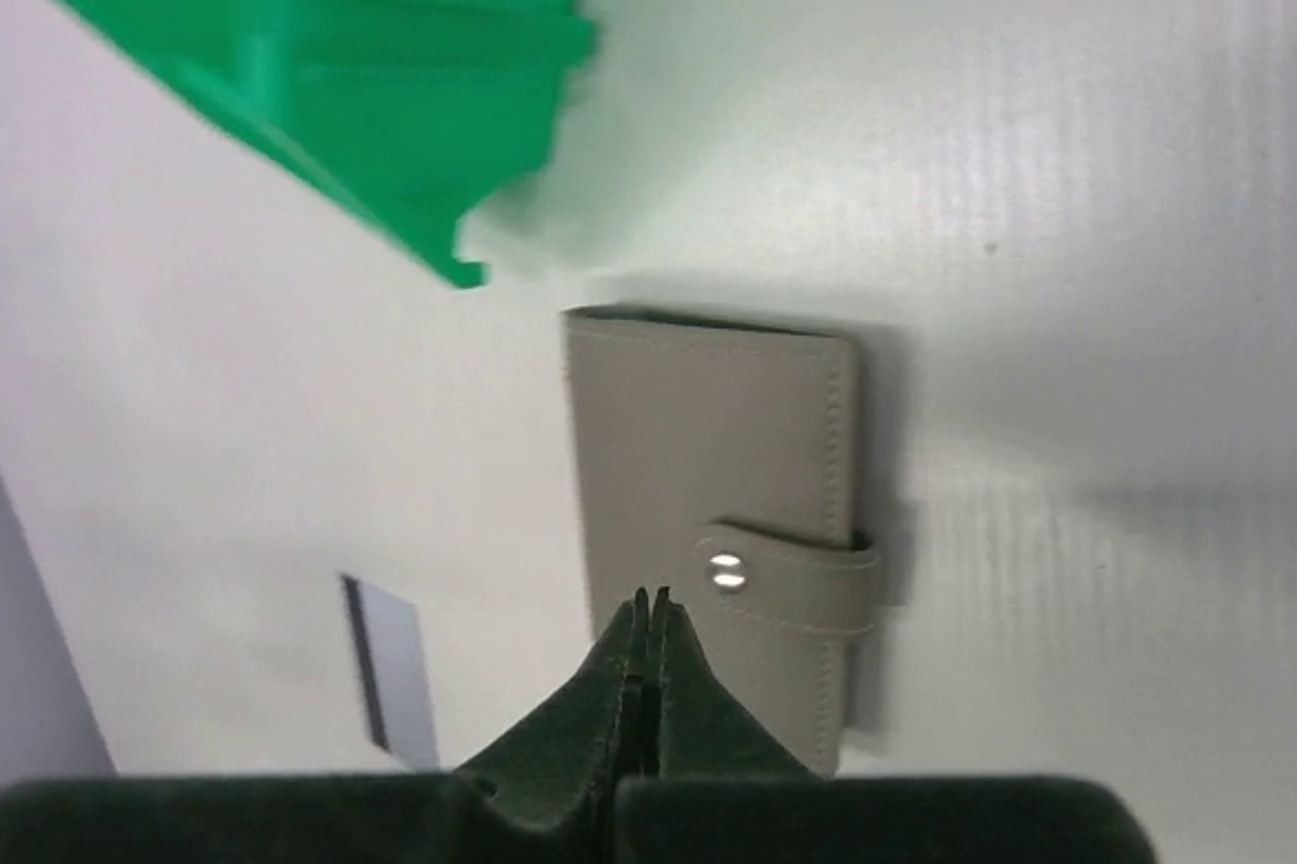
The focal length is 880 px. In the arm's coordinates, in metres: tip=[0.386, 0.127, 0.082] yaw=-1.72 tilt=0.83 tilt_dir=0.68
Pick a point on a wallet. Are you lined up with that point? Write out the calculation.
Wallet: at (716, 429)
Where the gripper would land, going straight down: (803, 533)
Error right in the image ≈ -0.022 m
Error up in the image ≈ 0.019 m
Image right, in the arm's axes = (cos(yaw), sin(yaw)) = (cos(-1.72), sin(-1.72)) = (-0.149, -0.989)
Image up, in the arm's axes = (-sin(yaw), cos(yaw)) = (0.989, -0.149)
Move = error right × image right + error up × image up = -0.022 × (-0.149, -0.989) + 0.019 × (0.989, -0.149) = (0.022, 0.019) m
New position = tip + move = (0.386, 0.127) + (0.022, 0.019) = (0.408, 0.146) m
Length of the move = √(0.022² + 0.019²) = 0.029 m
Lined up (within 0.02 m)? 0.029 ≥ 0.02, so no
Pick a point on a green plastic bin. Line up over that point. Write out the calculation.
Green plastic bin: at (400, 85)
Where the gripper would land, going straight down: (803, 533)
Error right in the image ≈ -0.069 m
Error up in the image ≈ 0.089 m
Image right, in the arm's axes = (cos(yaw), sin(yaw)) = (cos(-1.72), sin(-1.72)) = (-0.149, -0.989)
Image up, in the arm's axes = (-sin(yaw), cos(yaw)) = (0.989, -0.149)
Move = error right × image right + error up × image up = -0.069 × (-0.149, -0.989) + 0.089 × (0.989, -0.149) = (0.098, 0.055) m
New position = tip + move = (0.386, 0.127) + (0.098, 0.055) = (0.484, 0.182) m
Length of the move = √(0.098² + 0.055²) = 0.112 m
Already lined up (within 0.02 m)? 0.112 ≥ 0.02, so no
